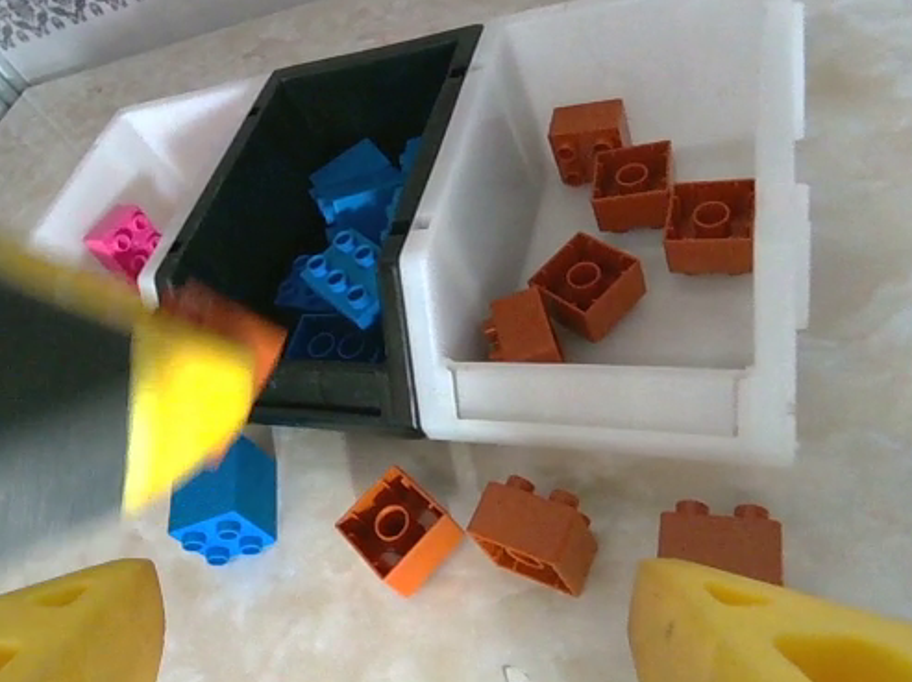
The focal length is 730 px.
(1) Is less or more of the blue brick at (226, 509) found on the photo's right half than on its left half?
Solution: less
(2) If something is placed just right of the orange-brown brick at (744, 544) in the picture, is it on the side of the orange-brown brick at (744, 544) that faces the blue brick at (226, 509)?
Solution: no
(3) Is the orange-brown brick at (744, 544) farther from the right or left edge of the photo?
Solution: left
